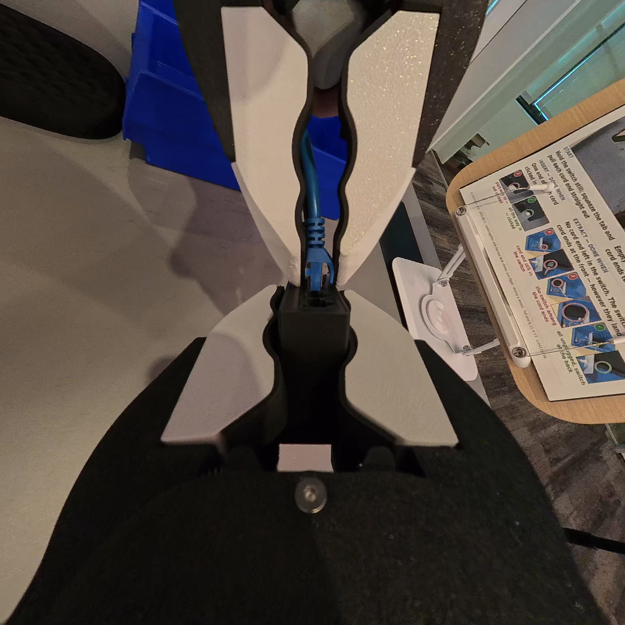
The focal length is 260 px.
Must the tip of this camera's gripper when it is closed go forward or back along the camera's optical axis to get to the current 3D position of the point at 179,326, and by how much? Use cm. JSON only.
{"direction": "forward", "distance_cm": 10.5}

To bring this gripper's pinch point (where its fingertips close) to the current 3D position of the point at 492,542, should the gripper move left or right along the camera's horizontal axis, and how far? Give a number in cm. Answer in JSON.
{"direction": "right", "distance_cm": 3.0}

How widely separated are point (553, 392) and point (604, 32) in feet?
14.897

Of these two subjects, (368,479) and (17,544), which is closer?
(368,479)

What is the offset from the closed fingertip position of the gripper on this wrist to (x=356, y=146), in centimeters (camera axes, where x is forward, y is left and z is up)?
(-4.9, -1.6, 4.8)

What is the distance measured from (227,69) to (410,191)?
63.7 cm

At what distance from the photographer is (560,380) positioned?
0.270 metres

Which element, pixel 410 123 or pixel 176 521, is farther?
pixel 410 123

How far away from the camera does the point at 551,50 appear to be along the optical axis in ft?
7.583

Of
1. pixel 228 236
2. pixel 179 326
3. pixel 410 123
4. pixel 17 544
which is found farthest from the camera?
pixel 228 236

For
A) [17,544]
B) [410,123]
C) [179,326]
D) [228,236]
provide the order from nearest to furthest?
[410,123], [17,544], [179,326], [228,236]

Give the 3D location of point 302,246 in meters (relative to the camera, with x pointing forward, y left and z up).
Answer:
(0.109, 0.004, 0.027)

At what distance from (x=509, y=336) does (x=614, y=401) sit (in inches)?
3.89

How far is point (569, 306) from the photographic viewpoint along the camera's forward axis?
278 mm

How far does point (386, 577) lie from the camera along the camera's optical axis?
4.0cm

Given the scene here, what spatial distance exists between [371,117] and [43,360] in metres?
0.260

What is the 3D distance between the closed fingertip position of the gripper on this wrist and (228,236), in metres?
0.213

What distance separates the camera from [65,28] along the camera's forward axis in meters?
0.300

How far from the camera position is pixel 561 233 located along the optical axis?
0.295 meters

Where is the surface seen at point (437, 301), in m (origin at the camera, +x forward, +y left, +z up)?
(0.493, -0.236, 0.021)

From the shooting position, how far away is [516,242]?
1.035ft

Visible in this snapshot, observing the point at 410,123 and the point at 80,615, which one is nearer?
the point at 80,615

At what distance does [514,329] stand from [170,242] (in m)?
0.380

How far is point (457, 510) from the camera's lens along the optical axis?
47 millimetres

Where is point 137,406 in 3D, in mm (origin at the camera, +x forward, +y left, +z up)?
(68, 45, -24)

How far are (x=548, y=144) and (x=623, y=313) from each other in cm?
21.4

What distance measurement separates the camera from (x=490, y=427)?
65 mm
